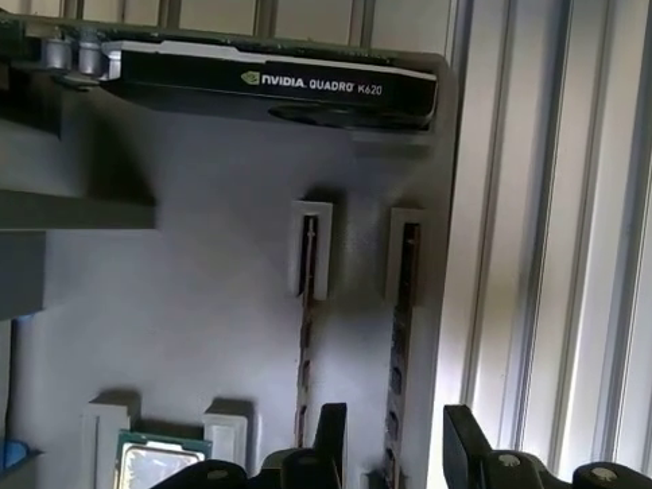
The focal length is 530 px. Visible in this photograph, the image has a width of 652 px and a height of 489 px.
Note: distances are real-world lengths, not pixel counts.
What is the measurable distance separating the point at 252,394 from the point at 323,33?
147 millimetres

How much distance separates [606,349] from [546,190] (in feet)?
0.232

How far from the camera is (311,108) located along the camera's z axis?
148mm

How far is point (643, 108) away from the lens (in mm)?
207

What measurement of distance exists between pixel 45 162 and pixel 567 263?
0.701 feet

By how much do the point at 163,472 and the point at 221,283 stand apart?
0.250ft

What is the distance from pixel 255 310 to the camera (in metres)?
0.214

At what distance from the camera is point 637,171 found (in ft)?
0.682

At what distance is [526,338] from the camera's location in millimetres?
214

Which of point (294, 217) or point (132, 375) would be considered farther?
point (132, 375)

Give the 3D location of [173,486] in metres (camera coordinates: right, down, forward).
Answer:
(-0.028, 0.045, 0.099)

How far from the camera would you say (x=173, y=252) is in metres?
0.215

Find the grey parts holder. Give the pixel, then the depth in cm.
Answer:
(198, 292), 21.5 cm

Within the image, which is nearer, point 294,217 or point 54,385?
point 294,217

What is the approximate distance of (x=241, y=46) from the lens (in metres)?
0.137

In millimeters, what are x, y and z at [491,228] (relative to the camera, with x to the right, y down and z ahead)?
(67, -7, 212)

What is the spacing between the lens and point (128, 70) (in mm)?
140
